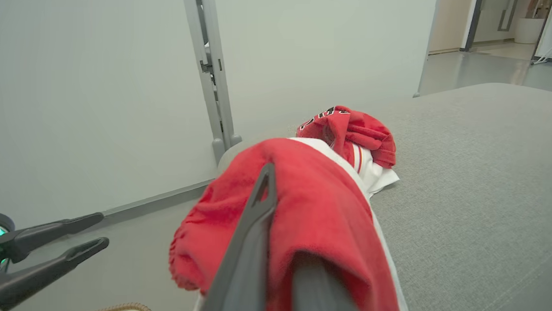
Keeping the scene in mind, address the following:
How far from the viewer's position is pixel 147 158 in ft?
2.466

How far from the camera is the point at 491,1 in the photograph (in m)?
2.910

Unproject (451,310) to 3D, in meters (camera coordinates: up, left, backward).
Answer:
(-0.141, -0.160, -0.218)

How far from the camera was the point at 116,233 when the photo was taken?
0.759 m

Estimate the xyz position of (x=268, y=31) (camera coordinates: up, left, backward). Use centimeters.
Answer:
(38.1, 2.3, -73.2)

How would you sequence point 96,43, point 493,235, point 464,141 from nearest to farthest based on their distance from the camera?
point 493,235 < point 464,141 < point 96,43

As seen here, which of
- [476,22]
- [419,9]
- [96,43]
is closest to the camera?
[96,43]

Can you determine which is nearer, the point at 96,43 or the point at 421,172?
the point at 421,172

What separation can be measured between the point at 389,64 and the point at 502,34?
12.339 ft

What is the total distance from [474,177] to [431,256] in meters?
0.181

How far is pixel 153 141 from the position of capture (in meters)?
0.737

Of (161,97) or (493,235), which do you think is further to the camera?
(161,97)

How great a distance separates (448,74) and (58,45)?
2.806m

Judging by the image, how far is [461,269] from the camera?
246 millimetres

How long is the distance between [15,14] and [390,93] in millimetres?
1228

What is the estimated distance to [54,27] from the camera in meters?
0.525

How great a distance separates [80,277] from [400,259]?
2.594 feet

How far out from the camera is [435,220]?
0.293 m

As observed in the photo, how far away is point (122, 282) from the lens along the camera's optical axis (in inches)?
24.07

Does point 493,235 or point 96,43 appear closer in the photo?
point 493,235

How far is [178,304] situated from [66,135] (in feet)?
1.758

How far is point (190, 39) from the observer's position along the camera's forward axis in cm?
66.0

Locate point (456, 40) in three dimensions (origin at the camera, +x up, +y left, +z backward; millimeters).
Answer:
(1463, -2309, -3013)
